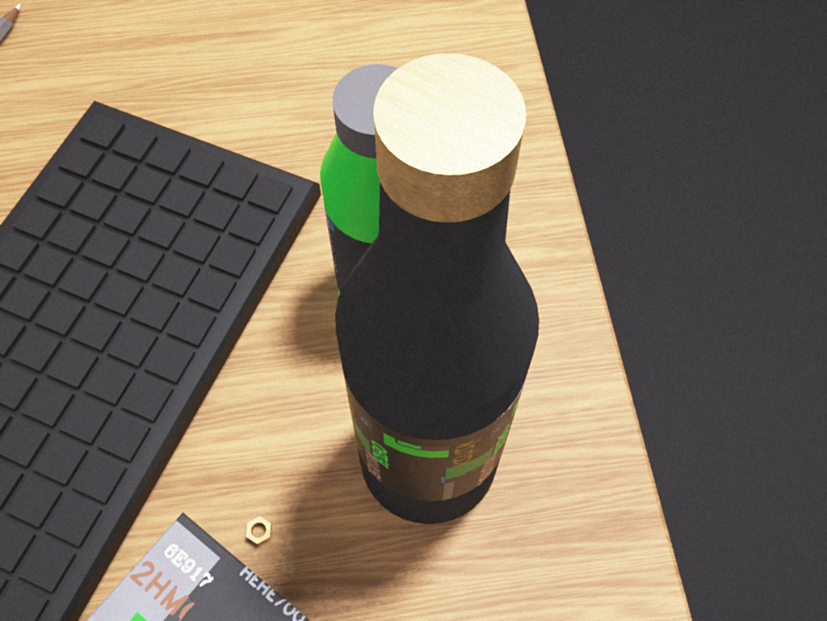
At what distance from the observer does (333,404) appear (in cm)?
38.8

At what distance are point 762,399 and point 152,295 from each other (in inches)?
40.07

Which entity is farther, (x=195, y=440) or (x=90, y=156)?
(x=90, y=156)

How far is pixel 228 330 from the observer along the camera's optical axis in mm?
389

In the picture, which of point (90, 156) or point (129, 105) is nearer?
point (90, 156)

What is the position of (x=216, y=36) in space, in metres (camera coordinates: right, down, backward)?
(-0.110, -0.153, -0.485)

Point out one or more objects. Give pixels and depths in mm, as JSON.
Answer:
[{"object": "nut", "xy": [253, 525], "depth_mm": 361}]

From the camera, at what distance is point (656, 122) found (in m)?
1.42

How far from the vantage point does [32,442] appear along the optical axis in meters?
0.36

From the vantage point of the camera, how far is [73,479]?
1.178ft

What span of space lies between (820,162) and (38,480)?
52.60 inches

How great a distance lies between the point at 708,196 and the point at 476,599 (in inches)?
44.45

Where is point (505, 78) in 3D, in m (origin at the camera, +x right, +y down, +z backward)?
(0.018, -0.047, -0.175)

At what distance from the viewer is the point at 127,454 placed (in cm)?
36.1

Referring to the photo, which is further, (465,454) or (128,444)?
(128,444)

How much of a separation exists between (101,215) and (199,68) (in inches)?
4.39

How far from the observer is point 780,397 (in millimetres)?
1204

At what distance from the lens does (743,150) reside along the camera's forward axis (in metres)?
1.39
